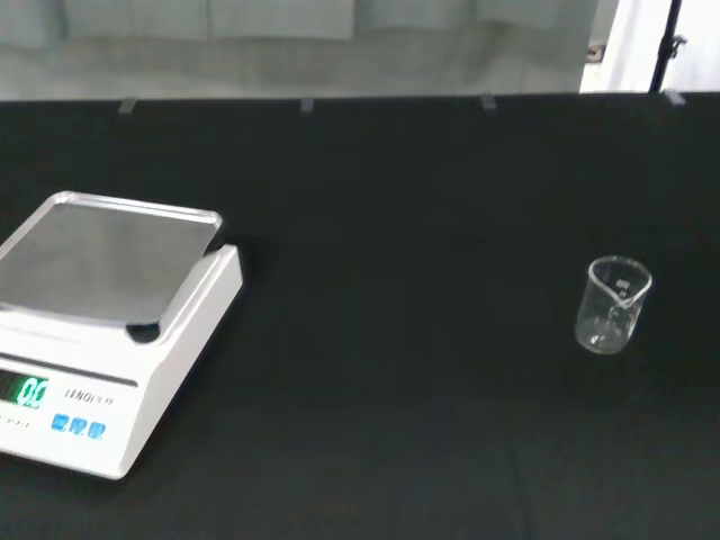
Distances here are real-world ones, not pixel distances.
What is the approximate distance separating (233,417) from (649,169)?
24.23 inches

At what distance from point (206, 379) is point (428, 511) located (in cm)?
22.9

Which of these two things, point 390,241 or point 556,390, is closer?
point 556,390

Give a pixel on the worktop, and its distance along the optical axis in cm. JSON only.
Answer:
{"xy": [371, 450], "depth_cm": 56.4}

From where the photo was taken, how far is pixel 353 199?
2.730 ft

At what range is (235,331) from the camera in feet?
2.18

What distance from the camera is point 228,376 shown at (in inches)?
24.52

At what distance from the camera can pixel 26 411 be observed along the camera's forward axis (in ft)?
1.80

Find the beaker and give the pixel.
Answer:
(614,305)

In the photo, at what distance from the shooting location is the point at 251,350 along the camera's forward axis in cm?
64.7

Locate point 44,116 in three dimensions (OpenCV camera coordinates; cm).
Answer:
(-45.0, -21.9, 98.1)

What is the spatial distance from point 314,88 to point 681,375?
80.7 cm

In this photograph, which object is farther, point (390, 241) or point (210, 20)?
point (210, 20)

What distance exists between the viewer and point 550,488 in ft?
1.77

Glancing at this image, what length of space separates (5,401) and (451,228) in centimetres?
47.9

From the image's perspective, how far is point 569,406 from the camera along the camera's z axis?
599mm

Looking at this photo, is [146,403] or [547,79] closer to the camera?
[146,403]

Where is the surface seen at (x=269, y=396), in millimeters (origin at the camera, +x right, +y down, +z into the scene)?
(-83, 111, 606)

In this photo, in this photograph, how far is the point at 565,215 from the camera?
2.657 ft

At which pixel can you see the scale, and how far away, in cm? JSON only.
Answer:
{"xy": [107, 338], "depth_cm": 56.8}
